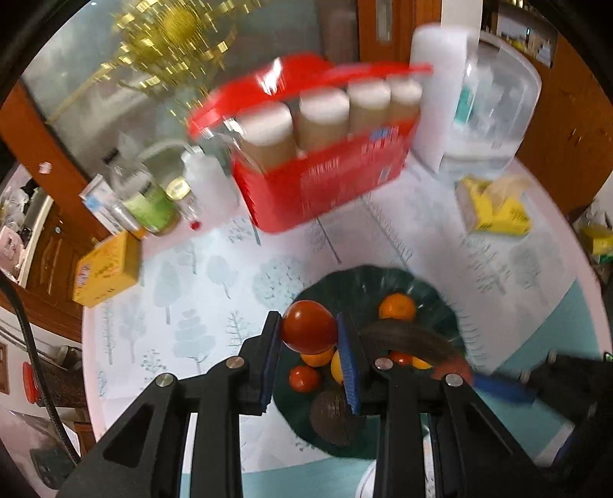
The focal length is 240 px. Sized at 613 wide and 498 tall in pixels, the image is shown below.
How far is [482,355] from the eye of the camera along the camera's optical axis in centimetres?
23.9

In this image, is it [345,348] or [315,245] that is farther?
[315,245]

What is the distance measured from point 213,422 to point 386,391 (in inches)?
2.12

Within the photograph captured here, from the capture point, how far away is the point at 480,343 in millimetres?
248

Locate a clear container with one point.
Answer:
(494, 111)

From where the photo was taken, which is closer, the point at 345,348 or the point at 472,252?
the point at 345,348

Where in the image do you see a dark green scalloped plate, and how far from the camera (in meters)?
[356, 280], 0.295 meters

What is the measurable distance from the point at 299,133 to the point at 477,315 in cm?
33.7

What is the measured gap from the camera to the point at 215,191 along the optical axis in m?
0.348

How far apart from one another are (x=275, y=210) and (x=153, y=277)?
0.256 meters

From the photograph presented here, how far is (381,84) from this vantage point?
21.9cm

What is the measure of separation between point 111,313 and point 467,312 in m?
0.609

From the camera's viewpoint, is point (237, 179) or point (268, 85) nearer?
point (268, 85)

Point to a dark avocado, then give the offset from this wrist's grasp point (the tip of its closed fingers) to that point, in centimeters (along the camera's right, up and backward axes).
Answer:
[331,418], offset (2.6, -11.8, -5.8)

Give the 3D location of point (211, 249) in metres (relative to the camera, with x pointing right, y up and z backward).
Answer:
(-0.155, 0.017, -0.368)

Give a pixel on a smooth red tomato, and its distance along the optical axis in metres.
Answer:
(308,326), 0.109 metres

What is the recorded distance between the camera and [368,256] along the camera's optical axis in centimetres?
33.1

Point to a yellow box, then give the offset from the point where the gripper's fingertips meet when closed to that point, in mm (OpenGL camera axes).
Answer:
(107, 268), offset (-365, 18, -192)

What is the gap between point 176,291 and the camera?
339mm

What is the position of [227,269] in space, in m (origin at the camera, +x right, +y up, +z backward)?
(-0.119, -0.016, -0.347)

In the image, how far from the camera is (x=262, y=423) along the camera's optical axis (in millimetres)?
240

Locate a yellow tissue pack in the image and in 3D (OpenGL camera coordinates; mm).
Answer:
(494,207), at (300, 83, -277)

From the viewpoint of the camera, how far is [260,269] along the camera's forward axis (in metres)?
0.341
